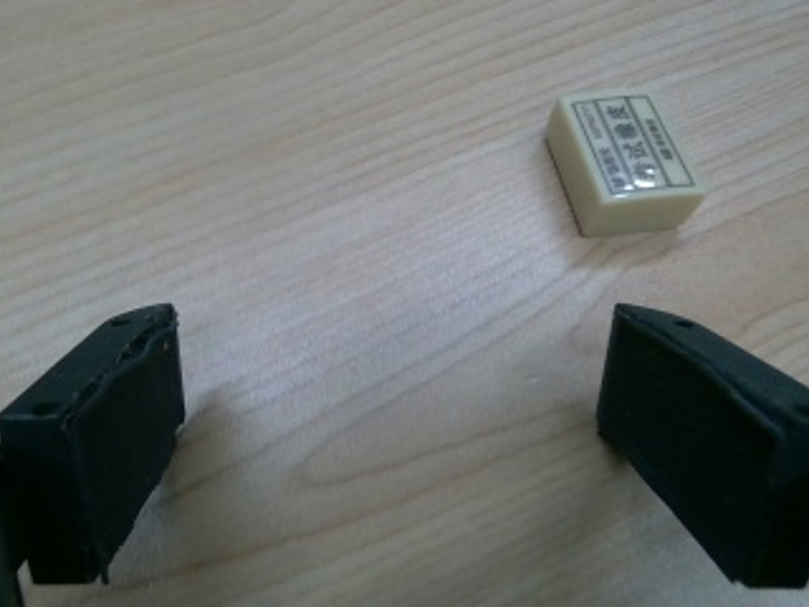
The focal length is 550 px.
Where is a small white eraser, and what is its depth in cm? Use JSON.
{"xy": [633, 183], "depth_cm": 11.3}
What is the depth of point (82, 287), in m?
0.121
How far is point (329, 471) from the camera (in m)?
0.101
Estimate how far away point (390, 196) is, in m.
0.130
